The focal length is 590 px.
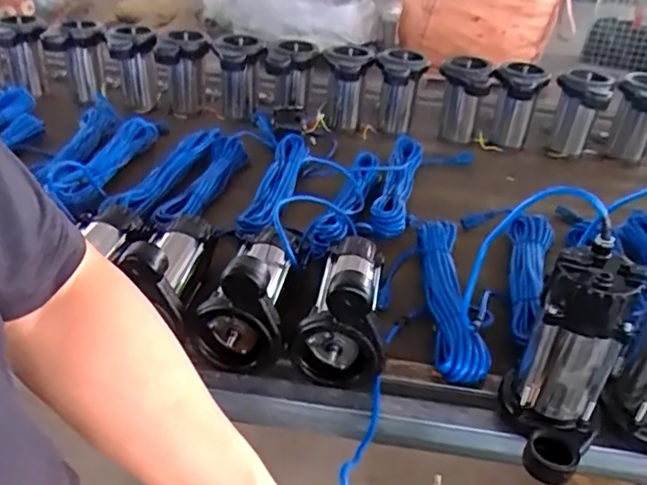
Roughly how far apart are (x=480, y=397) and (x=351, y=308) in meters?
0.23

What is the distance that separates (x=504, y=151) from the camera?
1.42 metres

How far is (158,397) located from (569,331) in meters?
0.43

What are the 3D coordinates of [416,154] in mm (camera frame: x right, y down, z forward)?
(206, -195, 1313)

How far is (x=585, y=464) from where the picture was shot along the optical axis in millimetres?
744

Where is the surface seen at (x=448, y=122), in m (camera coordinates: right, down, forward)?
(0.333, -0.319, 1.577)

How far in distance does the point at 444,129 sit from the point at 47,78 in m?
1.06

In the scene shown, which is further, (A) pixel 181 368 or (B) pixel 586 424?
(B) pixel 586 424

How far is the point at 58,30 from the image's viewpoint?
146.5 centimetres

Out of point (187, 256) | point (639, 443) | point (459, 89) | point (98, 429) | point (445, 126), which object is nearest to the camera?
point (98, 429)

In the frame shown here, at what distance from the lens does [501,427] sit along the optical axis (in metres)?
0.73

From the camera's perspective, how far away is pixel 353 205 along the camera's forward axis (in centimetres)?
110.6

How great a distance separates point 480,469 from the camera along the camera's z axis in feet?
4.55

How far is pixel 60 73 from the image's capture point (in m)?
1.66

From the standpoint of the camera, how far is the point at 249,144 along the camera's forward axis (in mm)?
1357

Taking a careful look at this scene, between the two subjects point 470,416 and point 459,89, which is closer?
point 470,416

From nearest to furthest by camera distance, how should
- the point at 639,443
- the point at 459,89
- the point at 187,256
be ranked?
the point at 639,443, the point at 187,256, the point at 459,89

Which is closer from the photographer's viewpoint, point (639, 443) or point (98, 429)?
point (98, 429)

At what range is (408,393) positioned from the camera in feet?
2.63

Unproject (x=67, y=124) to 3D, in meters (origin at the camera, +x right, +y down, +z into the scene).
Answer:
(-0.683, -0.314, 1.583)

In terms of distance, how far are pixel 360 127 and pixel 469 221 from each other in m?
0.46

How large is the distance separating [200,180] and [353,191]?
31.1 cm

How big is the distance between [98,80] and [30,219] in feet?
4.32
